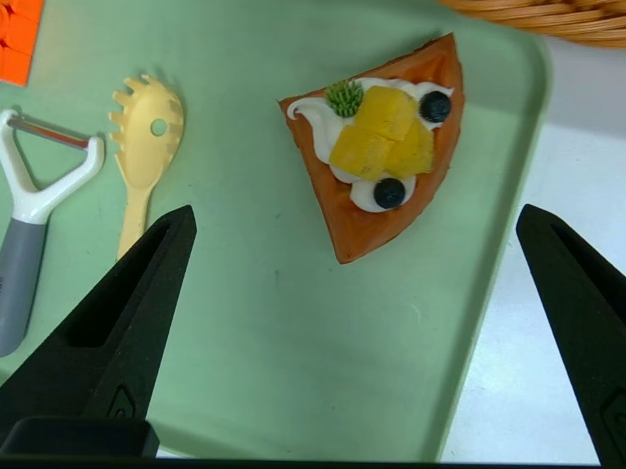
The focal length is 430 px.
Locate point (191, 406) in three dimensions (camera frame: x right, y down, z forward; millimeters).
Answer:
(-71, 101, 248)

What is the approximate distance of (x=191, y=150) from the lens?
237 mm

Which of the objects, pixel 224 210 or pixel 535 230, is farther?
pixel 224 210

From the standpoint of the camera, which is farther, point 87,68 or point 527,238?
point 87,68

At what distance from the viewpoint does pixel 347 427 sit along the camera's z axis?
23.5 cm

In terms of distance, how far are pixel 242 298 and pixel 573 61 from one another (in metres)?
0.21

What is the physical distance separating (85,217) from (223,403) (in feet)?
0.44

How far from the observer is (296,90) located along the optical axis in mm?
227

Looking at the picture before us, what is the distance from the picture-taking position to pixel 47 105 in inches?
9.72

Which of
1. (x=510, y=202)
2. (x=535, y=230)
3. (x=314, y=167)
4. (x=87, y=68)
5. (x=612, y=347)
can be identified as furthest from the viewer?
(x=87, y=68)

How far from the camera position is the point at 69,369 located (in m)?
0.07

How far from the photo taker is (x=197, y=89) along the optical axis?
23.5 cm

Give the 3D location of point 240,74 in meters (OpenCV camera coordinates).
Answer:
(-0.039, -0.087, 0.231)

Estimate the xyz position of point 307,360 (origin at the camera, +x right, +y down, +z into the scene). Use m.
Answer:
(-0.003, 0.070, 0.235)

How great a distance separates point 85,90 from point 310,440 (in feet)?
0.78

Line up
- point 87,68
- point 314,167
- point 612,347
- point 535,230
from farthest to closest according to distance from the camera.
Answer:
point 87,68 > point 314,167 > point 535,230 > point 612,347

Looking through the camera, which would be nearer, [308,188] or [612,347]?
[612,347]

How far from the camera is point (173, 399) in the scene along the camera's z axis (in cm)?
25.0

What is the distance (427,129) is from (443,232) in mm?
68

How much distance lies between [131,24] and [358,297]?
7.80 inches

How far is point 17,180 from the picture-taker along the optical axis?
0.24 m

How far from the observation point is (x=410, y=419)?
23.0 centimetres
